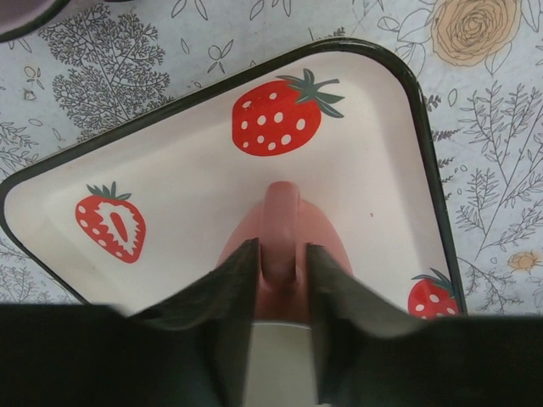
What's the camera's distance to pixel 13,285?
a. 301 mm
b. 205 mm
a.
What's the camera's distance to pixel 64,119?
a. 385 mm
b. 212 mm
b.
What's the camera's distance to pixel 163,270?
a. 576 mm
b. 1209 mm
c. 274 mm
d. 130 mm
c.
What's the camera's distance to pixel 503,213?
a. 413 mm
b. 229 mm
b.
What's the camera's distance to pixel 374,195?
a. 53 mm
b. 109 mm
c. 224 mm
c.
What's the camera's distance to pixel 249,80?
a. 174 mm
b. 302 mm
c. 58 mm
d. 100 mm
a.
